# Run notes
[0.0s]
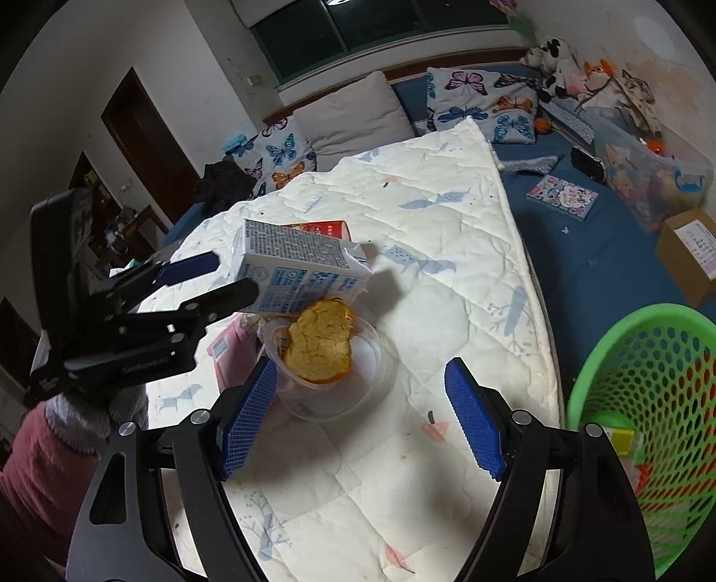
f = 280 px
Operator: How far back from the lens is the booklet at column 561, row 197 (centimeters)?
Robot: 64.9cm.
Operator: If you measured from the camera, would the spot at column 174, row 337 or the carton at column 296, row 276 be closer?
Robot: The spot at column 174, row 337.
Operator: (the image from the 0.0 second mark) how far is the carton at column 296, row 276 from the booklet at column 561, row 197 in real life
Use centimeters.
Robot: 85.0cm.
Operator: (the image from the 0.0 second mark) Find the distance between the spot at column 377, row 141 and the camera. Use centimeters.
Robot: 132.0cm.
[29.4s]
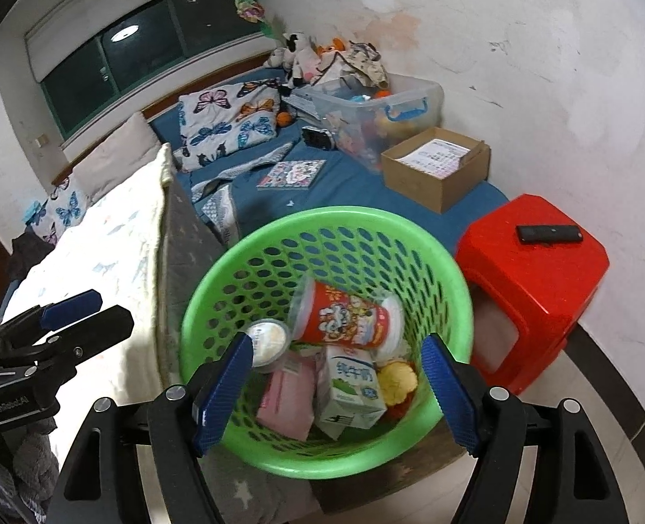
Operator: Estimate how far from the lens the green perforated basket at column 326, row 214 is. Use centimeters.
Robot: 31.6cm.
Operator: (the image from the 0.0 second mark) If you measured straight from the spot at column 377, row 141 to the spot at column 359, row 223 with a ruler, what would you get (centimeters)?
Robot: 119.0cm.
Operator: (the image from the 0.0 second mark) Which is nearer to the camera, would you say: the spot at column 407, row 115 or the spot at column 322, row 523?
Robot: The spot at column 322, row 523.
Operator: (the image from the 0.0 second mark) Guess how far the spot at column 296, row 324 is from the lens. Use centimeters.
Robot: 21.2cm.
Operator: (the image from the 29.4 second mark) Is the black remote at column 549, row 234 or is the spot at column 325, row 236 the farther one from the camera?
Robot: The black remote at column 549, row 234.
